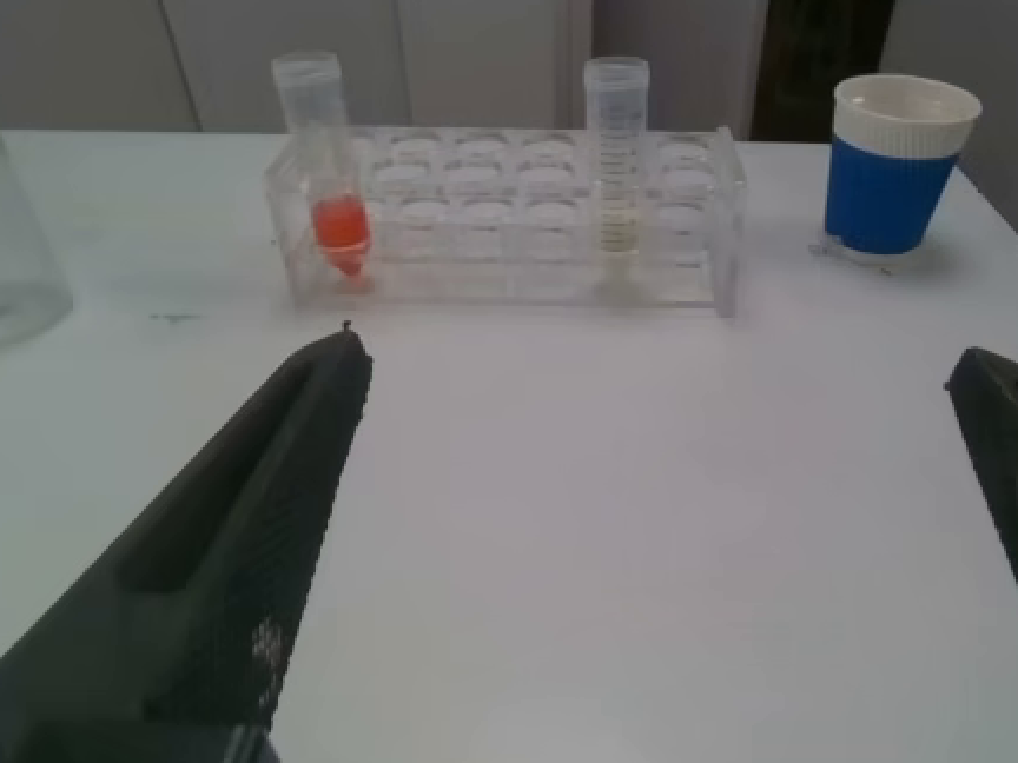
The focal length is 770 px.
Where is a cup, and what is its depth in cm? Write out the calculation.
Pixel: (896, 180)
Opposite edges: (895, 257), (909, 76)
Span in the image = sqrt((909 - 895)**2 + (257 - 76)**2) = 182 px
Physical span ~ 10.6 cm
Distance = focal length * physical span / span in the image = 770 * 10.6 / 182 = 44.8 cm
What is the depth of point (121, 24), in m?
1.262
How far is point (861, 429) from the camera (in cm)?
34.7
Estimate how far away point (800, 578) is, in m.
0.282
